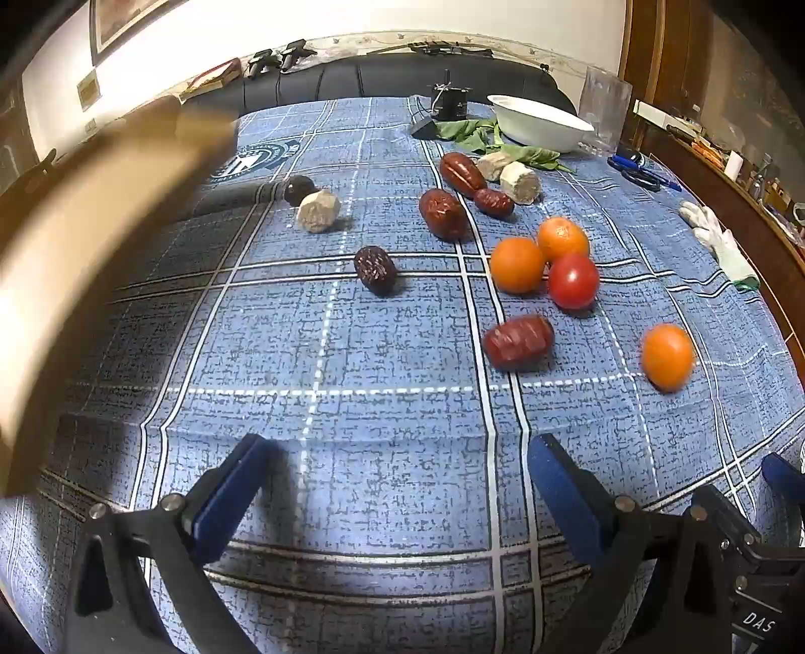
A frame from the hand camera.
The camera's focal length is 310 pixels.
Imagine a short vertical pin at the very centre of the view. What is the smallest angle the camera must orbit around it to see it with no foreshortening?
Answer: 52°
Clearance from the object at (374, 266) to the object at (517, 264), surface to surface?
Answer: 4.9 cm
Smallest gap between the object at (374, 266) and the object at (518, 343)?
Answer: 5.1 cm
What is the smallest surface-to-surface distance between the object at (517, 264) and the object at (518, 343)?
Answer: 3.0 cm
